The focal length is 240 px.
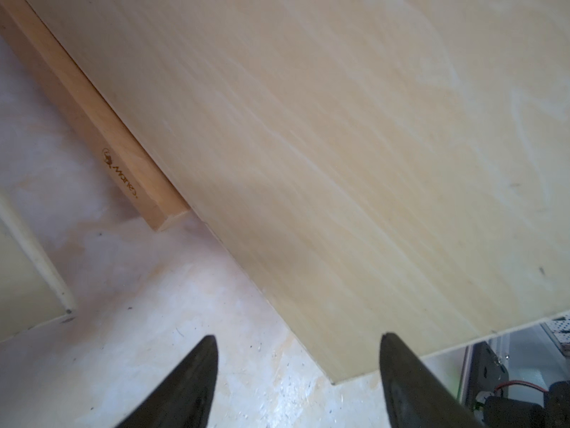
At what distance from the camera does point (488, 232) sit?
0.092 metres

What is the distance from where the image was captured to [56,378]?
0.160 meters

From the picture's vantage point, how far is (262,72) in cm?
12.3

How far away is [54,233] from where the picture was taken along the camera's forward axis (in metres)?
0.183

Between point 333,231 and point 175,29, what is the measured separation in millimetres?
139

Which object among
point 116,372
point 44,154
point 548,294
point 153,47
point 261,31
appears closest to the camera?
point 548,294

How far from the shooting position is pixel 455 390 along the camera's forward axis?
311 mm

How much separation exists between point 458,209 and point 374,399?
9.70 inches

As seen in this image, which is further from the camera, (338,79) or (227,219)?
(227,219)

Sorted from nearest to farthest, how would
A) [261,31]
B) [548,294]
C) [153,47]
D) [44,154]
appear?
[548,294]
[261,31]
[153,47]
[44,154]

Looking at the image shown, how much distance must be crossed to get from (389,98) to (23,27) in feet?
0.836

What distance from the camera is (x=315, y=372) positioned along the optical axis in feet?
0.771

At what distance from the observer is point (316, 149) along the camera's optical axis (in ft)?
0.396

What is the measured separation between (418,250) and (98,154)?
219 mm

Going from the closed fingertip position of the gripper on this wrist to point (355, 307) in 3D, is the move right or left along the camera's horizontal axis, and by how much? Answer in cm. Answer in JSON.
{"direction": "right", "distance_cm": 3.5}

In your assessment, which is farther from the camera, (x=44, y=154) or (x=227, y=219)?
(x=44, y=154)

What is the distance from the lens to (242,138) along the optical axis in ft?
0.457

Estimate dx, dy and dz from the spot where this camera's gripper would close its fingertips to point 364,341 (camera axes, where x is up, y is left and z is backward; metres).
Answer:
(-0.021, -0.042, -0.044)

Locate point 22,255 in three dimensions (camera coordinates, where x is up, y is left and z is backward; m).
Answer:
(-0.015, 0.102, -0.100)

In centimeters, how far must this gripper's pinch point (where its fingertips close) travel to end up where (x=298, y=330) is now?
6.9

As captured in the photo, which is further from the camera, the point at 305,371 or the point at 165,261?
the point at 305,371

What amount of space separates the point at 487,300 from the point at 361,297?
0.185ft

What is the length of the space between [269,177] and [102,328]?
15.7cm

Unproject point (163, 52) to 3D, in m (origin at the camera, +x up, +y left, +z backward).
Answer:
(0.090, 0.072, -0.147)

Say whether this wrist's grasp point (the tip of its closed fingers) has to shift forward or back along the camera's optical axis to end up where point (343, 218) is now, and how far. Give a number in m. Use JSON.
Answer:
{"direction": "forward", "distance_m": 0.028}

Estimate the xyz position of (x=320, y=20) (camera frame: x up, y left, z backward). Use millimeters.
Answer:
(79, -16, -104)

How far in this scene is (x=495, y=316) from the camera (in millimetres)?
101
